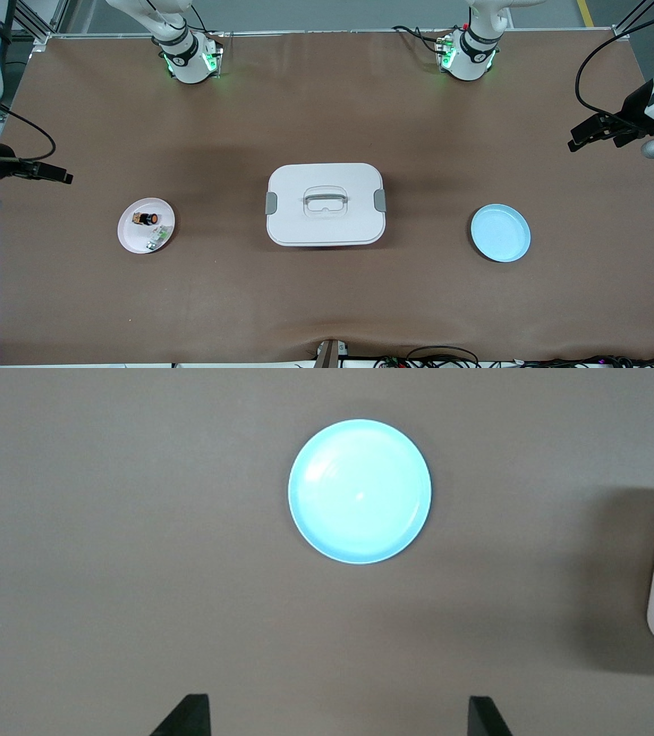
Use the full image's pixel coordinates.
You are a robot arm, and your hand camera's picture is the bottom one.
Q: In the hand cam, gripper up or down to aim squarely at the light blue plate at [359, 490]?
A: Up.
Q: How far must the jaws travel forward to reach the level of the light blue plate at [359, 490]? A rough figure will do. Don't use digits.
A: Forty-three centimetres.
